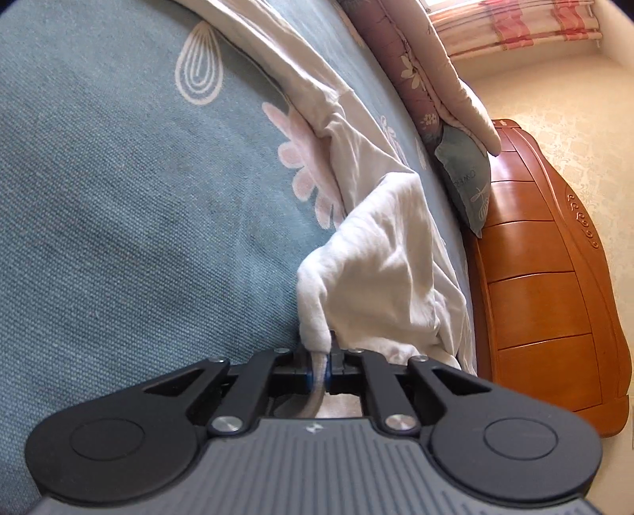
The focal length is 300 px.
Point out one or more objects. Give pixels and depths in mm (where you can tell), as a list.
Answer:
- rolled pink quilt [416,67]: 755 mm
- white garment [388,269]
- wooden headboard [547,297]: 806 mm
- grey-green pillow [464,174]: 887 mm
- blue patterned bed sheet [119,198]: 87 mm

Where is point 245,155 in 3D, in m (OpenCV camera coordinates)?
(-0.037, -0.060, 0.148)

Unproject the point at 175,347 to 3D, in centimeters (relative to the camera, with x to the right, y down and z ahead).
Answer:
(-5.0, 2.9, 9.6)

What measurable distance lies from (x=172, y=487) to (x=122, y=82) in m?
0.14

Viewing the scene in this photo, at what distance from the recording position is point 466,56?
1.69m

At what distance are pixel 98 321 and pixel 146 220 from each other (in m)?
0.04

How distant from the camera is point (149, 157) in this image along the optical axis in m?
0.10

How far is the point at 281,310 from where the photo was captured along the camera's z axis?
148mm

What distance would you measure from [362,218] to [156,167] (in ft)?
0.37

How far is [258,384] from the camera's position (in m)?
0.08

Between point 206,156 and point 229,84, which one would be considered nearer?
point 206,156

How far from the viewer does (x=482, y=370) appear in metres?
0.80

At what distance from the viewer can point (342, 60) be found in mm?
373

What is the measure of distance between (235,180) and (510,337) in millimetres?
1012

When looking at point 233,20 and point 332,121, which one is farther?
point 332,121

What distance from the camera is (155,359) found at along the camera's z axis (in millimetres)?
89

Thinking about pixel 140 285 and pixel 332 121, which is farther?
pixel 332 121

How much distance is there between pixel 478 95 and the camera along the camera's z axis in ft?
5.96
